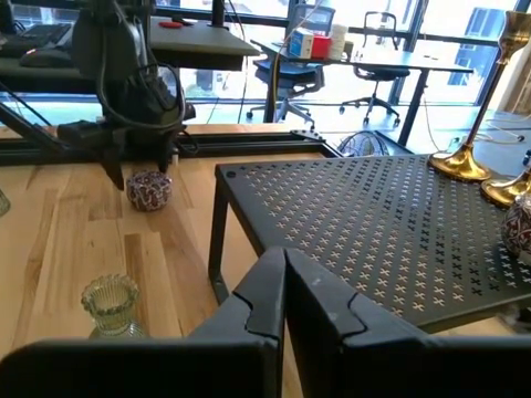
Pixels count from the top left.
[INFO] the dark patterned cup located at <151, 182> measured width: 6 cm.
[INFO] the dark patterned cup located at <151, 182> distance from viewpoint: 49 cm.
